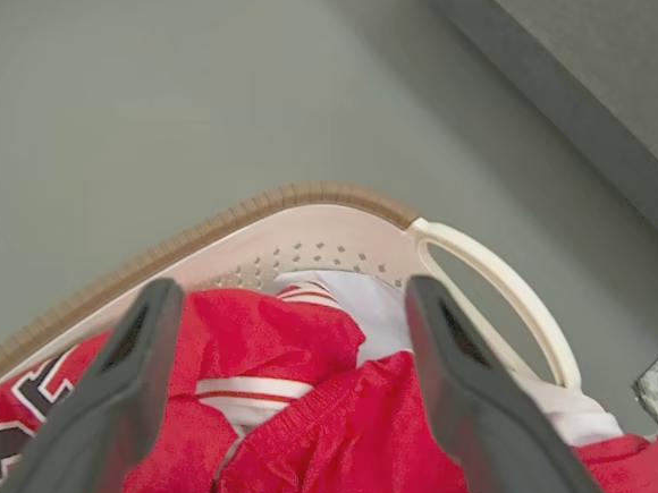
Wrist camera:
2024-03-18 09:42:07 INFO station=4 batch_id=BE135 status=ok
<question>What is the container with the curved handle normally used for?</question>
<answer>Holding and carrying laundry</answer>
<question>Distance, the basket located at (67, 306) to the clothing located at (293, 451)? Tell me briefly.</question>
<answer>Just about 133 mm.</answer>
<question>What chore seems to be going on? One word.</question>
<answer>Laundry</answer>
<question>Is pixel (62, 359) or pixel (219, 62) the nearer one? Tell me briefly.</question>
<answer>I'd say pixel (62, 359).</answer>
<question>closest to cam between pixel (239, 241) and the basket located at (67, 306)? Tell me briefly.</question>
<answer>It looks like the basket located at (67, 306) is nearer.</answer>
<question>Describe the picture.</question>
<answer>Two dark gripper fingers reach over a pale perforated basket with a brown rim, filled with red and white clothes, on a grey floor.</answer>
<question>Of the two, pixel (351, 367) and the clothing located at (293, 451), which is closest to the camera? Tell me briefly.</question>
<answer>The clothing located at (293, 451) is closest.</answer>
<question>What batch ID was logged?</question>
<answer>The logged batch ID is BE135.</answer>
